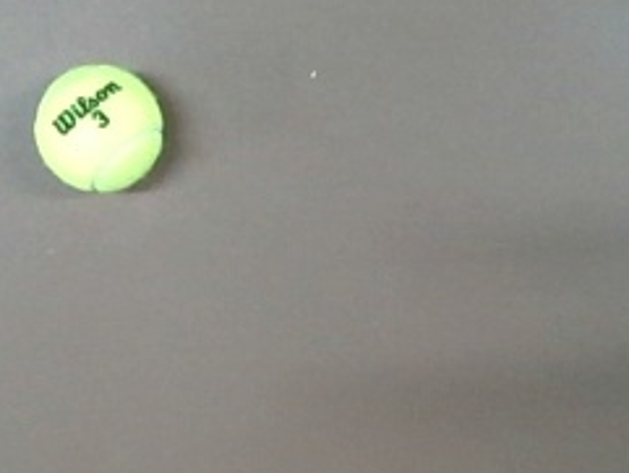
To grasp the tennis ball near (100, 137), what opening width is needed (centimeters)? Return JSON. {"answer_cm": 6.8}
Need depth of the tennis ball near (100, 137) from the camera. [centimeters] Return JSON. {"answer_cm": 52.6}
